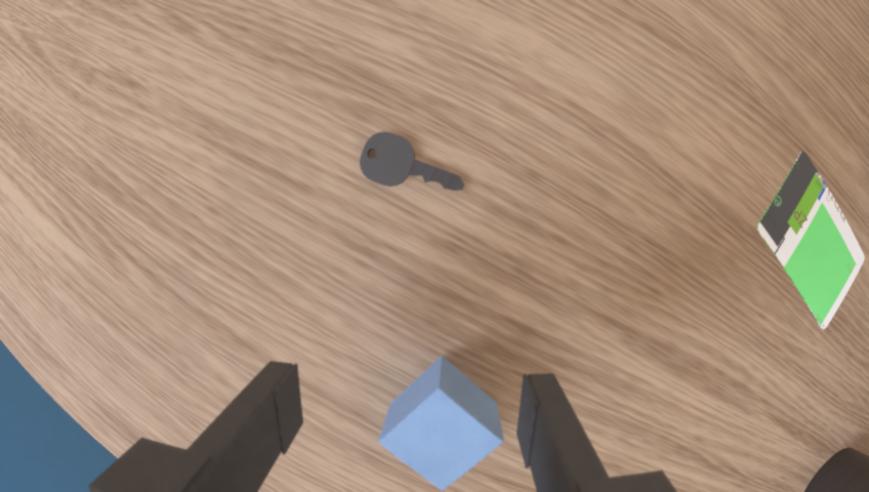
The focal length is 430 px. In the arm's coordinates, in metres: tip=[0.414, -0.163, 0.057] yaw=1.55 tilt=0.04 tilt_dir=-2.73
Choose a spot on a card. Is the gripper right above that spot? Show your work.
Card: pixel (812, 240)
Going straight down, the gripper lands at: (419, 354)
Error right in the image ~ 0.200 m
Error up in the image ~ 0.055 m
Image right, in the arm's axes = (cos(yaw), sin(yaw)) = (cos(1.55), sin(1.55)) = (0.021, 1.000)
Image up, in the arm's axes = (-sin(yaw), cos(yaw)) = (-1.000, 0.021)
Move = error right * image right + error up * image up = 0.200 * (0.021, 1.000) + 0.055 * (-1.000, 0.021) = (-0.051, 0.201) m
Target = tip + move = (0.414, -0.163) + (-0.051, 0.201) = (0.363, 0.038) m
Length of the move = sqrt((-0.051)**2 + 0.201**2) = 0.207 m
Lined up (within 0.02 m)? 0.207 >= 0.02, so no
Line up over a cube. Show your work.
Cube: pixel (442, 424)
Going straight down, the gripper lands at: (419, 354)
Error right in the image ~ 0.010 m
Error up in the image ~ -0.015 m
Image right, in the arm's axes = (cos(yaw), sin(yaw)) = (cos(1.55), sin(1.55)) = (0.021, 1.000)
Image up, in the arm's axes = (-sin(yaw), cos(yaw)) = (-1.000, 0.021)
Move = error right * image right + error up * image up = 0.010 * (0.021, 1.000) + (-0.015) * (-1.000, 0.021) = (0.015, 0.010) m
Target = tip + move = (0.414, -0.163) + (0.015, 0.010) = (0.429, -0.153) m
Length of the move = sqrt(0.015**2 + 0.010**2) = 0.018 m
Already lined up (within 0.02 m)? 0.018 < 0.02, so yes
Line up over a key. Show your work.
Key: pixel (401, 163)
Going straight down, the gripper lands at: (419, 354)
Error right in the image ~ -0.009 m
Error up in the image ~ 0.078 m
Image right, in the arm's axes = (cos(yaw), sin(yaw)) = (cos(1.55), sin(1.55)) = (0.021, 1.000)
Image up, in the arm's axes = (-sin(yaw), cos(yaw)) = (-1.000, 0.021)
Move = error right * image right + error up * image up = -0.009 * (0.021, 1.000) + 0.078 * (-1.000, 0.021) = (-0.078, -0.007) m
Target = tip + move = (0.414, -0.163) + (-0.078, -0.007) = (0.336, -0.170) m
Length of the move = sqrt((-0.078)**2 + (-0.007)**2) = 0.078 m
Already lined up (within 0.02 m)? 0.078 >= 0.02, so no
